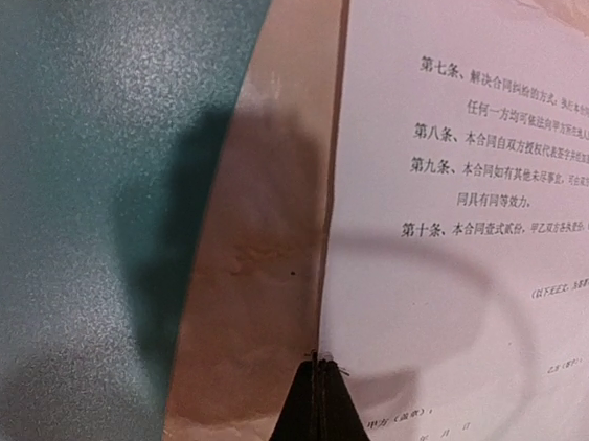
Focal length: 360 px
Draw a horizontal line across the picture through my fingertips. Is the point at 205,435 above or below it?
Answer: below
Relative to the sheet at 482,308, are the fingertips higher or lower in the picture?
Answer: lower
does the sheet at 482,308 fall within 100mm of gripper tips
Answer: yes
